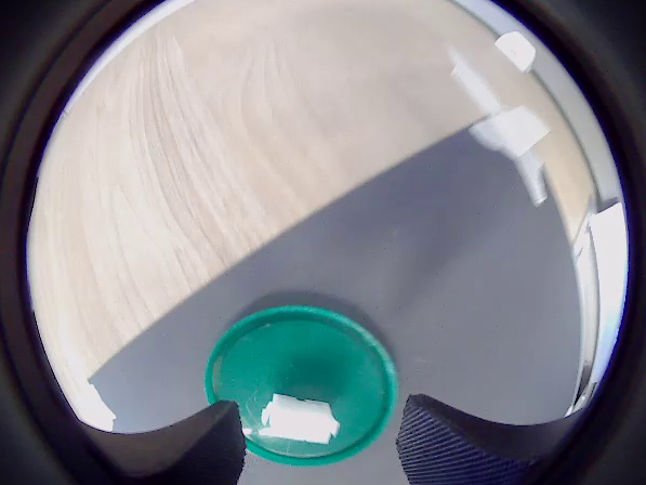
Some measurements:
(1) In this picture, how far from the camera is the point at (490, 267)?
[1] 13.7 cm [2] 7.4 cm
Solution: 1
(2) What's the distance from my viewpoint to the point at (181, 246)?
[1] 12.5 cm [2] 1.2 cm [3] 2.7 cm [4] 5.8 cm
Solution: 1
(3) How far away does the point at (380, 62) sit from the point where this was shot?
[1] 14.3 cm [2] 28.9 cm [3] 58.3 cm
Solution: 1
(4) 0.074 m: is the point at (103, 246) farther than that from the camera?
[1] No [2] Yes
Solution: 2
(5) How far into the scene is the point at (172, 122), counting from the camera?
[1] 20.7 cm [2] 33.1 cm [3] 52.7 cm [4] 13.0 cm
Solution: 4
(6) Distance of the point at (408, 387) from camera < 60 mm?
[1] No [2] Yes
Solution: 1
